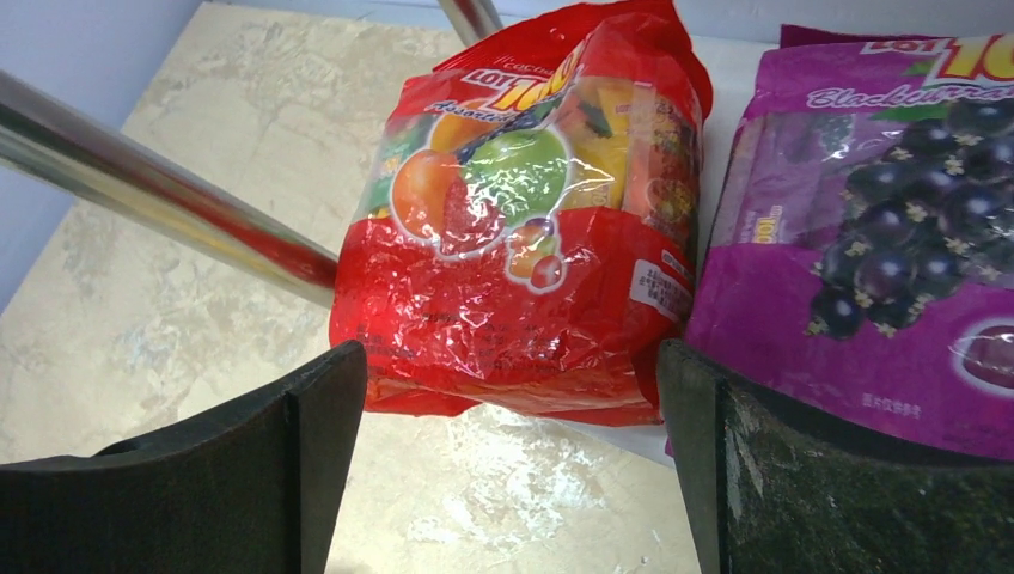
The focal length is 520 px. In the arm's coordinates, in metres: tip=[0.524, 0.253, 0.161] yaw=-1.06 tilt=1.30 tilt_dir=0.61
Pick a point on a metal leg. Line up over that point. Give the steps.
Metal leg: at (57, 146)
Going straight down, the gripper lands at: (526, 359)
Gap right in the picture: about -0.095 m
Gap up in the picture: about 0.043 m
Picture right, in the arm's axes = (cos(yaw), sin(yaw)) = (cos(-1.06), sin(-1.06)) = (0.489, -0.872)
Picture up, in the arm's axes = (-sin(yaw), cos(yaw)) = (0.872, 0.489)
Move = gap right * picture right + gap up * picture up = -0.095 * (0.489, -0.872) + 0.043 * (0.872, 0.489) = (-0.009, 0.104) m
Target = tip + move = (0.524, 0.253) + (-0.009, 0.104) = (0.515, 0.357) m
Distance to move = sqrt((-0.009)^2 + 0.104^2) = 0.104 m
Lined up to begin with (within 0.02 m)? 0.104 >= 0.02, so no
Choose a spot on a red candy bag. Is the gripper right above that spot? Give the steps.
Red candy bag: at (515, 280)
Going straight down, the gripper lands at: (526, 359)
Gap right in the picture: about -0.003 m
Gap up in the picture: about 0.026 m
Picture right, in the arm's axes = (cos(yaw), sin(yaw)) = (cos(-1.06), sin(-1.06)) = (0.489, -0.872)
Picture up, in the arm's axes = (-sin(yaw), cos(yaw)) = (0.872, 0.489)
Move = gap right * picture right + gap up * picture up = -0.003 * (0.489, -0.872) + 0.026 * (0.872, 0.489) = (0.021, 0.015) m
Target = tip + move = (0.524, 0.253) + (0.021, 0.015) = (0.545, 0.268) m
Distance to move = sqrt(0.021^2 + 0.015^2) = 0.026 m
Lined up (within 0.02 m)? 0.026 >= 0.02, so no
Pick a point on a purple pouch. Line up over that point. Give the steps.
Purple pouch: at (854, 304)
Going straight down, the gripper lands at: (526, 359)
Gap right in the picture: about 0.093 m
Gap up in the picture: about 0.008 m
Picture right, in the arm's axes = (cos(yaw), sin(yaw)) = (cos(-1.06), sin(-1.06)) = (0.489, -0.872)
Picture up, in the arm's axes = (-sin(yaw), cos(yaw)) = (0.872, 0.489)
Move = gap right * picture right + gap up * picture up = 0.093 * (0.489, -0.872) + 0.008 * (0.872, 0.489) = (0.052, -0.077) m
Target = tip + move = (0.524, 0.253) + (0.052, -0.077) = (0.576, 0.176) m
Distance to move = sqrt(0.052^2 + (-0.077)^2) = 0.093 m
Lined up to begin with (within 0.02 m)? 0.093 >= 0.02, so no
